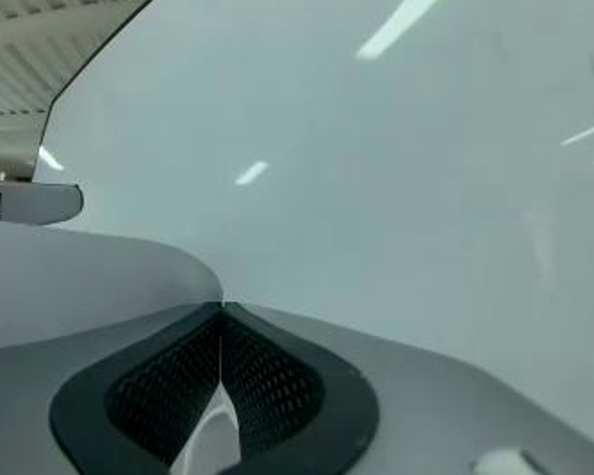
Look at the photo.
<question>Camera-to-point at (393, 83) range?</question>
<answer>15.1 centimetres</answer>
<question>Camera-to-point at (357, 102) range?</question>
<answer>16.1 centimetres</answer>
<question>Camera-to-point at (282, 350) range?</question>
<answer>8.0 centimetres</answer>
